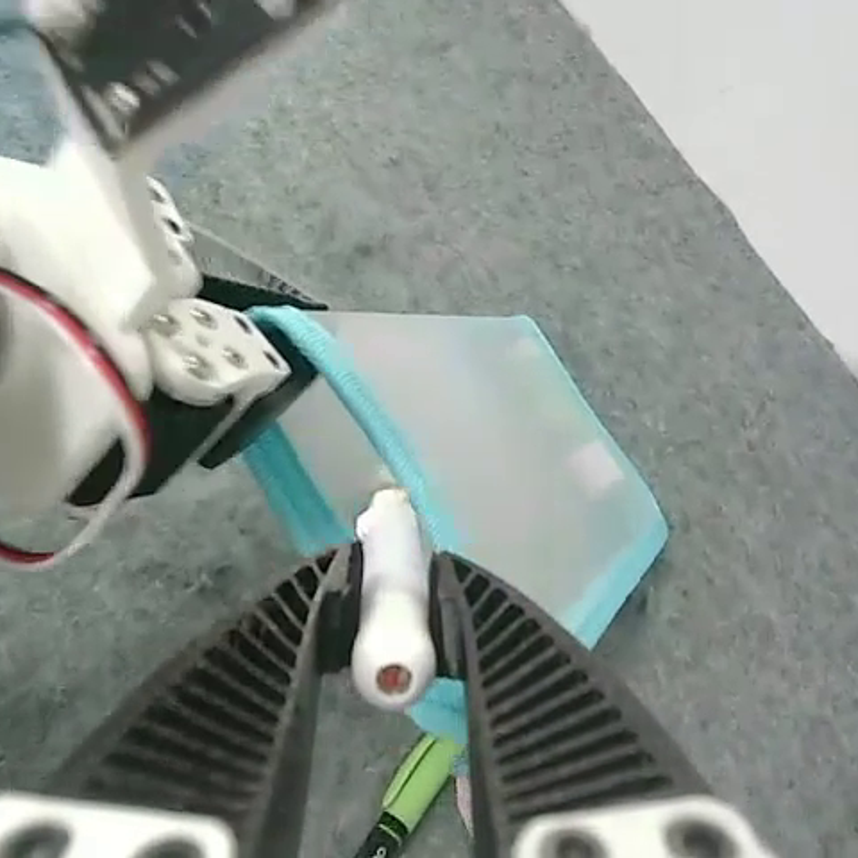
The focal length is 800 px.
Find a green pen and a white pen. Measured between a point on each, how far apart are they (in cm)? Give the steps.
Green pen: pixel (413, 798), depth ≈ 28.0 cm
White pen: pixel (385, 608), depth ≈ 12.2 cm
Gap in the image plane ≈ 10.0 cm
Depth gap = 28.0 - 12.2 = 15.8 cm
Distance = √(gap in the image plane² + depth gap²) = √(10.0² + 15.8²) = 18.7 cm
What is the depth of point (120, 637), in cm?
27.9
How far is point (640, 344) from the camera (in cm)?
42.4
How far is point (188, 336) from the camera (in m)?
0.17
